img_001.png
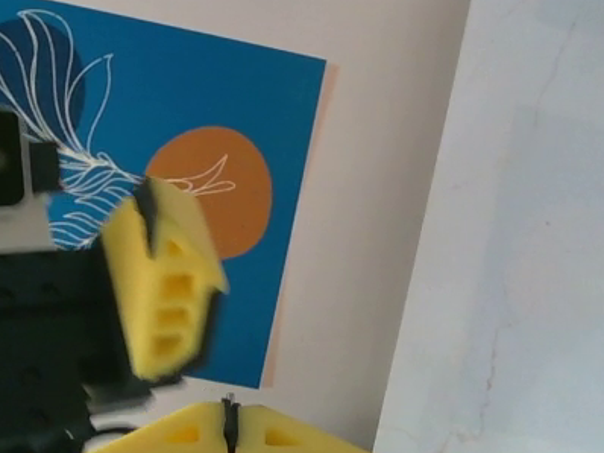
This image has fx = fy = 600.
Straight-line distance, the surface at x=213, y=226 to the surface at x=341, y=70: 25 centimeters.
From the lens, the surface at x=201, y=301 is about 18 centimeters away.
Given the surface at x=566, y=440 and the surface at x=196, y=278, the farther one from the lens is the surface at x=566, y=440.
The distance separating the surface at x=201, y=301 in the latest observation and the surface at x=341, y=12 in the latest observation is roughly 63 centimeters.
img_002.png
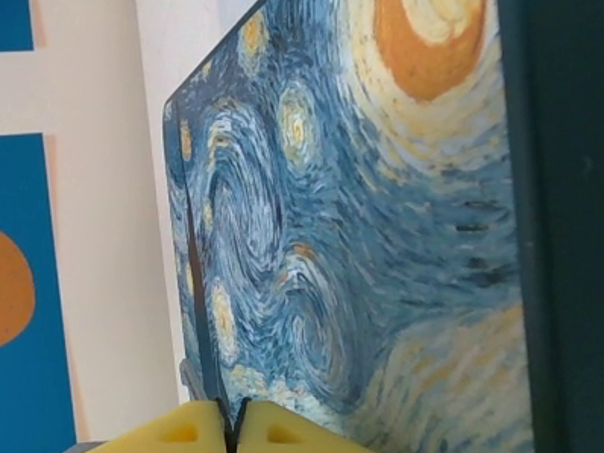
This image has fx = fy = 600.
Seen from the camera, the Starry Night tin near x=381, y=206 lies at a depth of 8 centimeters.
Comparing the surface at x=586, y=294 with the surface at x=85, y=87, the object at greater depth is the surface at x=85, y=87.
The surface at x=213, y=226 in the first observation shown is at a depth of 72 centimeters.
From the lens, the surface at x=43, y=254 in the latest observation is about 73 centimeters away.
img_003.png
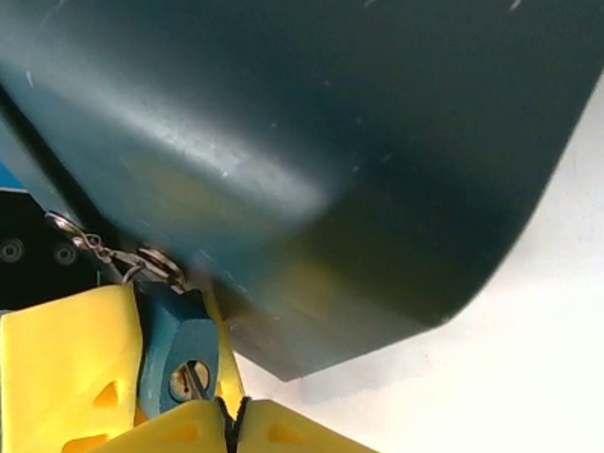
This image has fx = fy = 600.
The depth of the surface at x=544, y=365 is 21 centimeters.
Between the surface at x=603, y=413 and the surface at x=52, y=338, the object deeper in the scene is the surface at x=603, y=413.
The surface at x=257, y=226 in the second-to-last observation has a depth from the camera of 12 centimeters.
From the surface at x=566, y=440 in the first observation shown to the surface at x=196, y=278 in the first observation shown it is 32 centimeters.
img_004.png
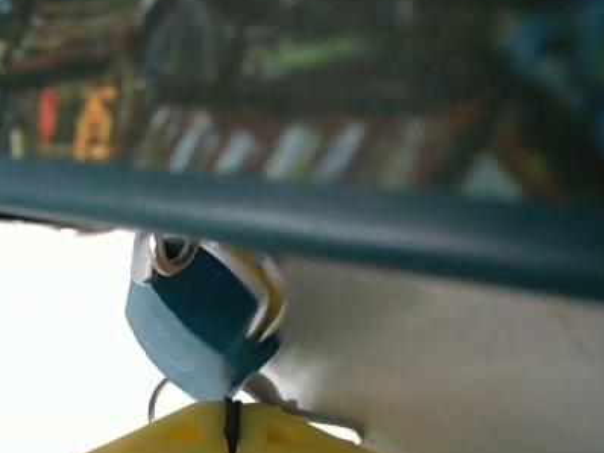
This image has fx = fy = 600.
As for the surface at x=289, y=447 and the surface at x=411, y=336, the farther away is the surface at x=411, y=336.
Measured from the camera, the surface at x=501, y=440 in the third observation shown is 24 centimeters away.
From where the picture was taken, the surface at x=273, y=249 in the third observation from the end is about 11 centimeters away.
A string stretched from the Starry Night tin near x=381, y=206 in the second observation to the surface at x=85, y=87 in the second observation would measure 76 centimeters.
